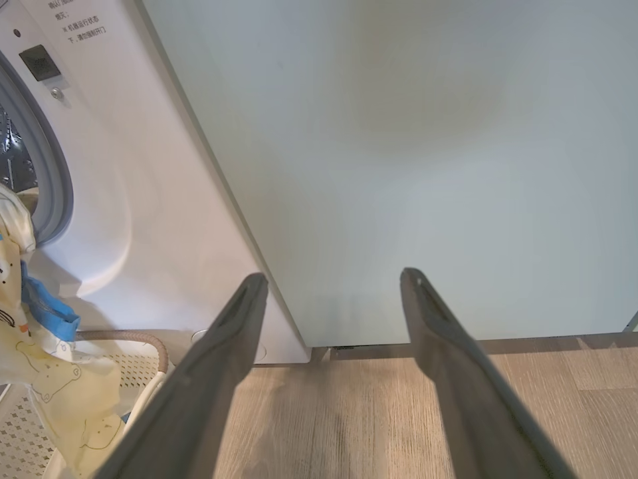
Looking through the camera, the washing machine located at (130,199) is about 12 inches away.
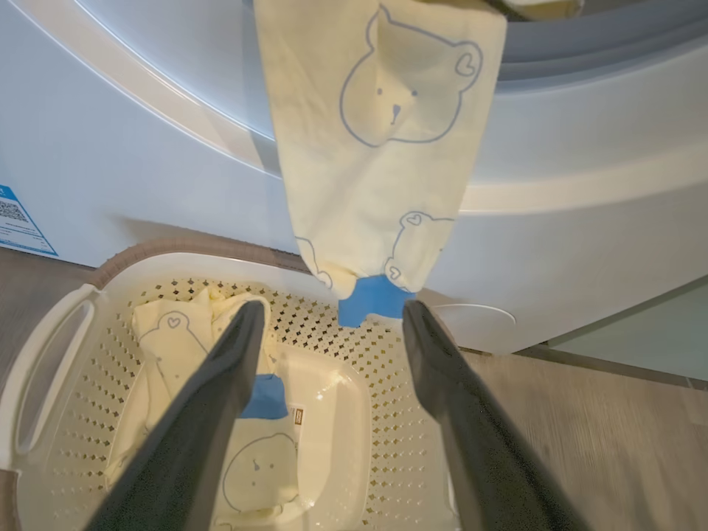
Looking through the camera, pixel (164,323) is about 11 inches away.
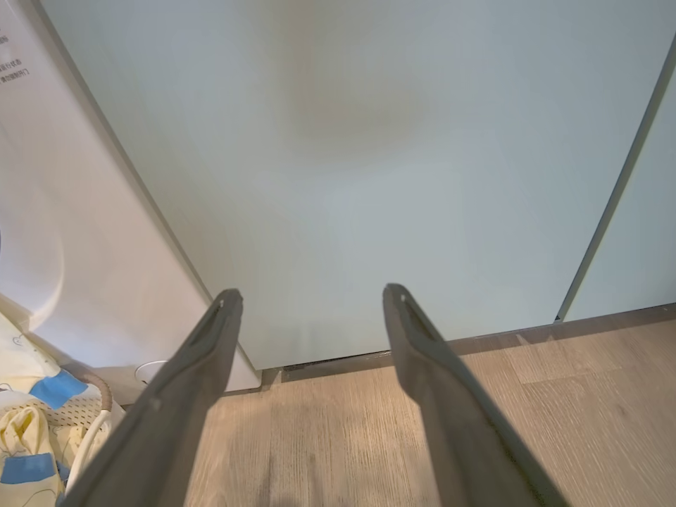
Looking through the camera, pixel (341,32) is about 9 inches away.
